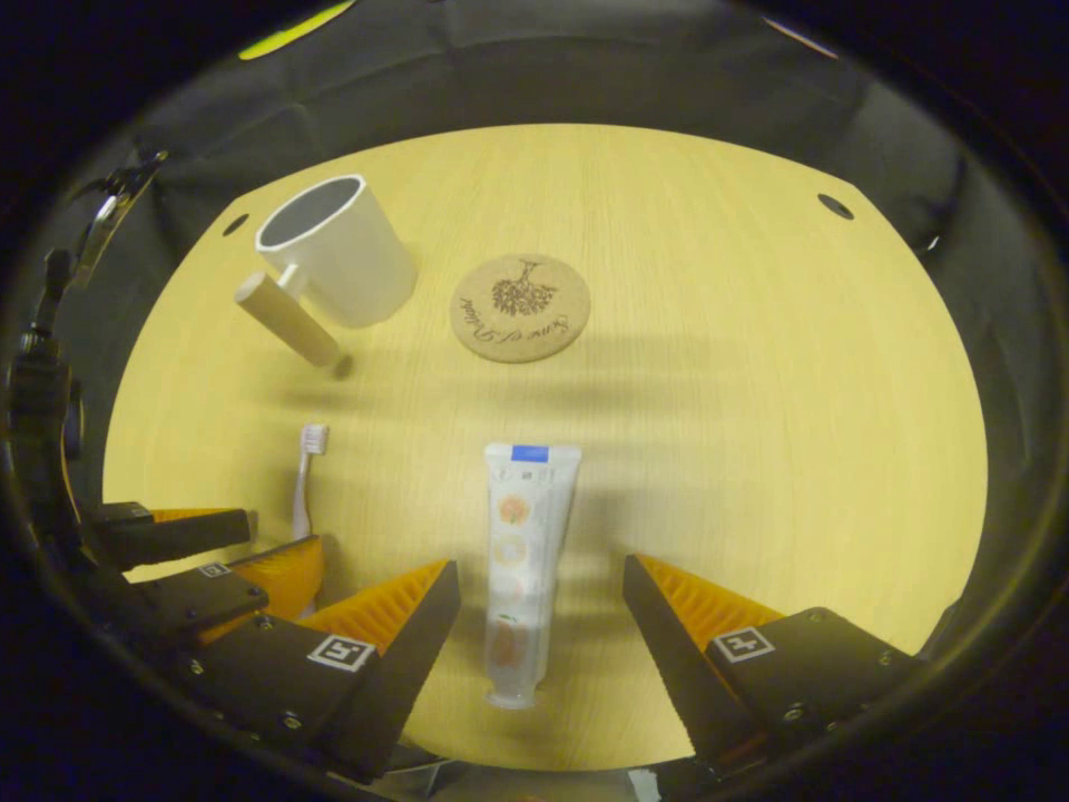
[request] Should the operator aim the camera further right or left to frame the cup in the middle?
[reply] Left.
[request] Sweeping across the image from its left edge, which of the cup or the white plastic toothpaste tube would the gripper draw level with first?
[reply] The cup.
[request] Measuring in pixels up from the bottom edge of the photo, is the white plastic toothpaste tube at a lesser height than the cup?
[reply] Yes.
